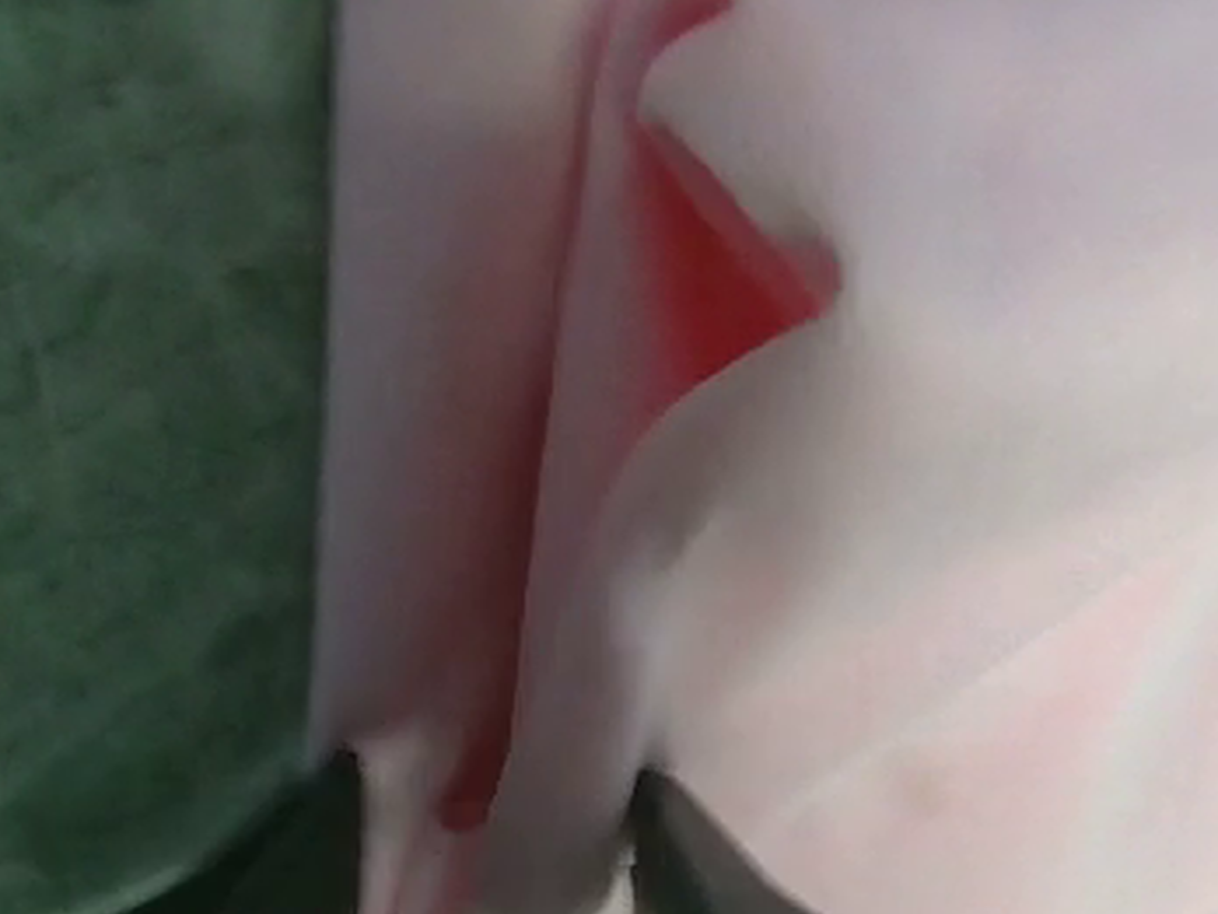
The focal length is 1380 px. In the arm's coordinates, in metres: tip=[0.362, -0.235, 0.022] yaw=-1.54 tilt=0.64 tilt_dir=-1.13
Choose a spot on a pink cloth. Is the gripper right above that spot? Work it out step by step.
Pink cloth: at (999, 355)
Spot straight below the gripper: (493, 798)
Error right in the image ≈ 0.048 m
Error up in the image ≈ 0.047 m
Image right, in the arm's axes = (cos(yaw), sin(yaw)) = (cos(-1.54), sin(-1.54)) = (0.031, -1.000)
Image up, in the arm's axes = (-sin(yaw), cos(yaw)) = (1.000, 0.031)
Move = error right * image right + error up * image up = 0.048 * (0.031, -1.000) + 0.047 * (1.000, 0.031) = (0.048, -0.047) m
New position = tip + move = (0.362, -0.235) + (0.048, -0.047) = (0.410, -0.282) m
Length of the move = sqrt(0.048^2 + (-0.047)^2) = 0.067 m
Lined up (within 0.02 m)? 0.067 >= 0.02, so no
